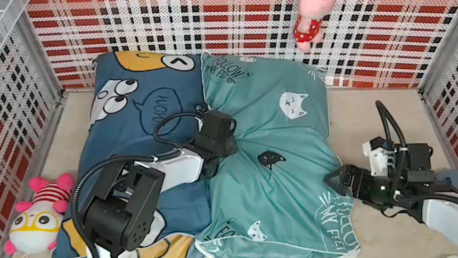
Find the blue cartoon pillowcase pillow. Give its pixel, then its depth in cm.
(142, 103), 99.6 cm
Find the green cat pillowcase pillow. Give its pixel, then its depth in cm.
(275, 203), 90.8 cm
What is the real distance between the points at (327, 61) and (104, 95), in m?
0.685
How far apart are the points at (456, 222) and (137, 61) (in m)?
0.877
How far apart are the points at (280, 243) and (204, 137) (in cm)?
31.4
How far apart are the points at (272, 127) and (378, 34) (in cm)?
42.9
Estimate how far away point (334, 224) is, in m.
0.900
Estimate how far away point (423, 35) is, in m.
1.131
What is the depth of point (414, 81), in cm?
125.0
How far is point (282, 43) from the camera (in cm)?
117.6
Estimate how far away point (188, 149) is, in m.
0.786
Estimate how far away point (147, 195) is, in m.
0.573
